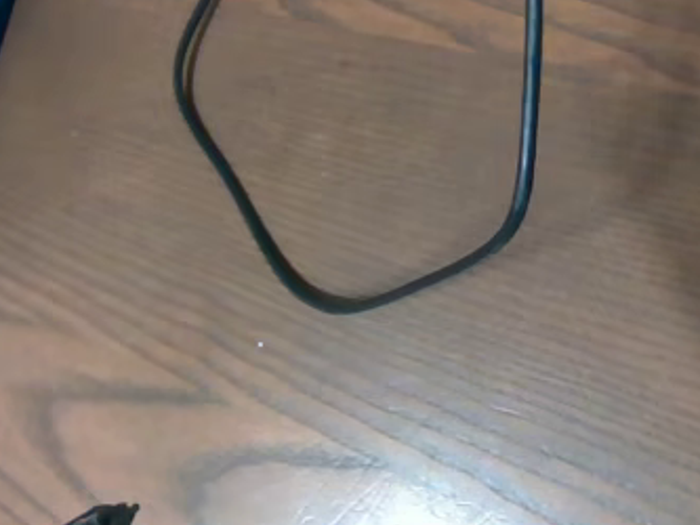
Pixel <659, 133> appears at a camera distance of 0.255 m.
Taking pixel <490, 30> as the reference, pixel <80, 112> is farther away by 0.088 m.
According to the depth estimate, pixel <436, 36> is 0.304 m from the camera.
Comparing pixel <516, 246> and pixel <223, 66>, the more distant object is pixel <223, 66>.
